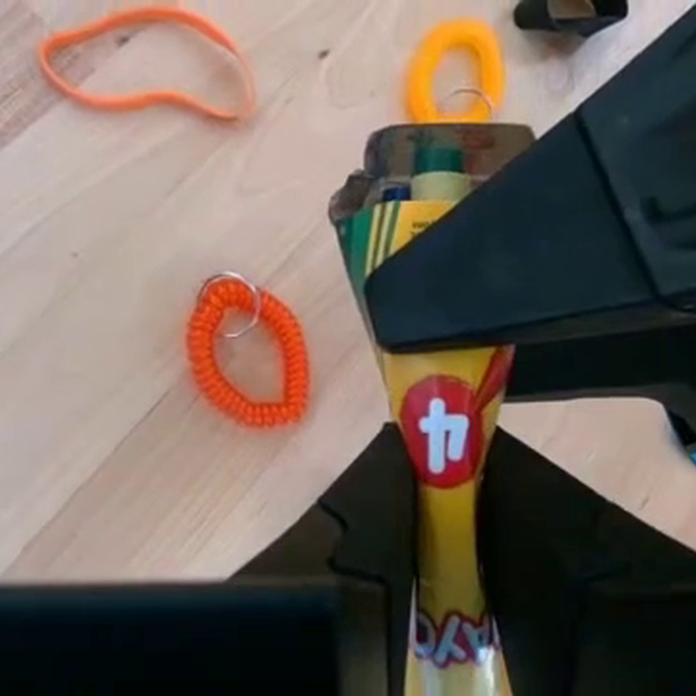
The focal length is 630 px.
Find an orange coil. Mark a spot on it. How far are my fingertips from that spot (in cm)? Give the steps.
Where the fingertips would meet: at (451, 452), depth ~ 10.9 cm
Orange coil: at (227, 296), depth ~ 22.8 cm
Forward = object depth - fingertip depth = 22.8 - 10.9 = 11.9 cm
Right of the fingertips ~ -7.0 cm
Down from the fingertips ~ -3.6 cm
Straight-line distance = sqrt(forward**2 + right**2 + down**2) = sqrt(11.9**2 + (-7.0)**2 + (-3.6)**2) = 14.3 cm
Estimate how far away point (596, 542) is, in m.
0.066
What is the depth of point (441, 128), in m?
0.106
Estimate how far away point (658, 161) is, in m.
0.079
